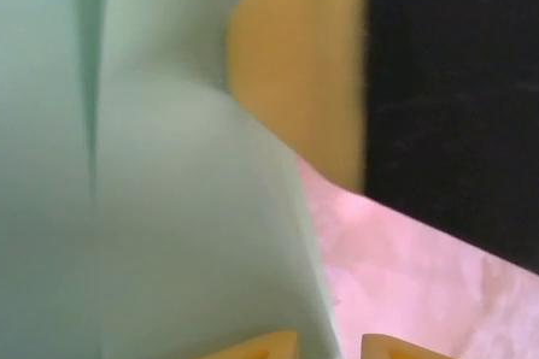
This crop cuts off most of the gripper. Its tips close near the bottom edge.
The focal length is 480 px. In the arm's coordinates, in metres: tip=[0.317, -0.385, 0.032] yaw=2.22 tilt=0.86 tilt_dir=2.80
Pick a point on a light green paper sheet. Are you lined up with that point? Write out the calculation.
Light green paper sheet: at (82, 293)
Spot straight below the gripper: (290, 338)
Error right in the image ≈ -0.041 m
Error up in the image ≈ 0.017 m
Image right, in the arm's axes = (cos(yaw), sin(yaw)) = (cos(2.22), sin(2.22)) = (-0.605, 0.797)
Image up, in the arm's axes = (-sin(yaw), cos(yaw)) = (-0.797, -0.605)
Move = error right × image right + error up × image up = -0.041 × (-0.605, 0.797) + 0.017 × (-0.797, -0.605) = (0.011, -0.043) m
Goal = tip + move = (0.317, -0.385) + (0.011, -0.043) = (0.328, -0.428) m
Distance to move = √(0.011² + (-0.043)²) = 0.044 m
Lined up (within 0.02 m)? 0.044 ≥ 0.02, so no
